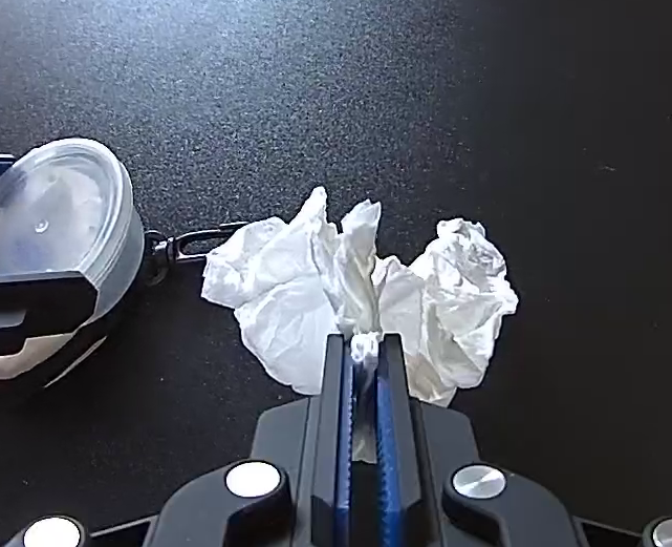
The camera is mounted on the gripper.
### What's nearer the camera in this picture, the spot at pixel (532,185) or the spot at pixel (290,499)?
The spot at pixel (290,499).

### Guess how far the spot at pixel (172,381) is from the lens.
Approx. 190 millimetres.

### depth of the spot at pixel (485,445)
Approx. 167 millimetres.

### whether the spot at pixel (671,308) is farther from the viewer than the spot at pixel (436,110)
Return a boolean.
False

### What depth would a depth sensor at the camera report for the spot at pixel (102,99)?
Approx. 245 millimetres.

### Calculate the distance from the spot at pixel (172,381) to the spot at pixel (102,99).
Approx. 126 millimetres.

### Between the spot at pixel (485,445) and the spot at pixel (532,185), how far is it?
Approx. 83 millimetres.

